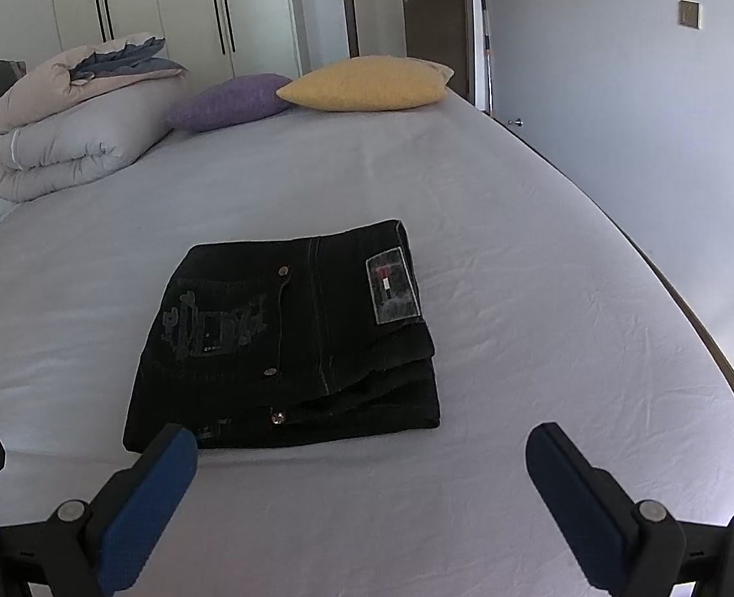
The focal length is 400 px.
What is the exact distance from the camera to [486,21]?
2379mm

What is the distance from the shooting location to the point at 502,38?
7.275 feet

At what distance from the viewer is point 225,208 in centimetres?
69.7

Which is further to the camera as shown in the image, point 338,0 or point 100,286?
point 338,0

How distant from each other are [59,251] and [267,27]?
220.2cm

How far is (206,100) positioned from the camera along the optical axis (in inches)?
44.58

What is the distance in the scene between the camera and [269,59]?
2.27m

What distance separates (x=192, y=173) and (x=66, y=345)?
55.8 cm

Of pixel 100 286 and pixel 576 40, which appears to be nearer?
pixel 100 286

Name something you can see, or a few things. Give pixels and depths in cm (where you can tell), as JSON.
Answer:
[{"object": "purple cushion", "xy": [229, 101], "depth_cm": 113.5}, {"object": "yellow cushion", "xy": [366, 85], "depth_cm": 103.5}, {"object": "black jeans", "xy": [288, 339]}, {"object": "bed", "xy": [490, 261]}, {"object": "rolled duvet", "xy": [72, 130], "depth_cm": 89.3}]

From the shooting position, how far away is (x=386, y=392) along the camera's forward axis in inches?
12.01

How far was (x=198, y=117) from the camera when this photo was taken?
1.13 m

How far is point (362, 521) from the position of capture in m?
0.26

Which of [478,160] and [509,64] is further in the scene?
[509,64]

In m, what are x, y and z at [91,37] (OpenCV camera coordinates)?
(-1.790, -1.722, 1.738)

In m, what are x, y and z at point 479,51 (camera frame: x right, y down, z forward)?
(0.852, -1.855, 2.530)

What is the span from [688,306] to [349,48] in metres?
2.85

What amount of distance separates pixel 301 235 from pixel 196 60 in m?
2.36
